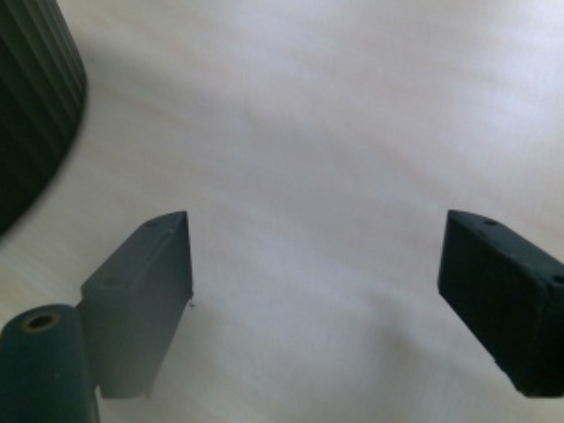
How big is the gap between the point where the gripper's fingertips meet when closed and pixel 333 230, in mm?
31

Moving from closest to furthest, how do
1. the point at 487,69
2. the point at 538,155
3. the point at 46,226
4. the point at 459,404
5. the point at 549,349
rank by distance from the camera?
the point at 549,349
the point at 459,404
the point at 46,226
the point at 538,155
the point at 487,69

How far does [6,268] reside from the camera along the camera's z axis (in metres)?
0.132

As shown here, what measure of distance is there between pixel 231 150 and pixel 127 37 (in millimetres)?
92

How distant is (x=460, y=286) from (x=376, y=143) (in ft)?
0.283

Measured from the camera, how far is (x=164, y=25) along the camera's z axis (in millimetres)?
199

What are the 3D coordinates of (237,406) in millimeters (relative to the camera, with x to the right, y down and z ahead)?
(-13, 57, 112)

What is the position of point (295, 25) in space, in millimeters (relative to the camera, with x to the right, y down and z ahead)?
(7, -98, 201)

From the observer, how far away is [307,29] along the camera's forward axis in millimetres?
200

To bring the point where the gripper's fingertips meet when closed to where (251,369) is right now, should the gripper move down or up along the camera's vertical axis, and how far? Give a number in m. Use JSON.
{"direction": "down", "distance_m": 0.042}

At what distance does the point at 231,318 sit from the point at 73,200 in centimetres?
7.7

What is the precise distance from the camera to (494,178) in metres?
0.154

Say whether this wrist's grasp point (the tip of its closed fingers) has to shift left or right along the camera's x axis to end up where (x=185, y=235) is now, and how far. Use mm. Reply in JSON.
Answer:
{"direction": "left", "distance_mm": 33}

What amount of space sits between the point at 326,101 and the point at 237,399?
127mm

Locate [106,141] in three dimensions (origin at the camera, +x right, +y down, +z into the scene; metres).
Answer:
(-0.073, -0.029, 0.160)

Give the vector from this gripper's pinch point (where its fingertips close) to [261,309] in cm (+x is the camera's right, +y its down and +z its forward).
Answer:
(-1.6, 2.6, 1.4)

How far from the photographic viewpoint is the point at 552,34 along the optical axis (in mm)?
202

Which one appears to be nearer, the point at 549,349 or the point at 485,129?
the point at 549,349

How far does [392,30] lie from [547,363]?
0.181 m

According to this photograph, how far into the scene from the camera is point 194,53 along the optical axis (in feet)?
0.619

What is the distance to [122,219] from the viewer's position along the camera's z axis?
0.466 feet

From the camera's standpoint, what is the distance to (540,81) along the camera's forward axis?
0.183 metres

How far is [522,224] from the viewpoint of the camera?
0.473 ft

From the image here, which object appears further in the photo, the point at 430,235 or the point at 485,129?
the point at 485,129

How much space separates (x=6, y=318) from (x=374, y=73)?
17.9cm

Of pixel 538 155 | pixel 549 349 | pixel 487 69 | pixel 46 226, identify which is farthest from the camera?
pixel 487 69

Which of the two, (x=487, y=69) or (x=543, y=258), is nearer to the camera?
(x=543, y=258)
